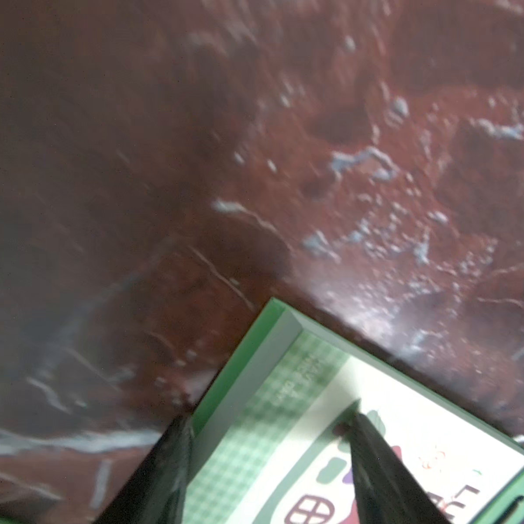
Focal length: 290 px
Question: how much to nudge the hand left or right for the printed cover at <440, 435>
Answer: Roughly 62 millimeters to the right for the printed cover at <440, 435>.

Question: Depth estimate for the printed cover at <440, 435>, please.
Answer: Looks like 105 millimeters.

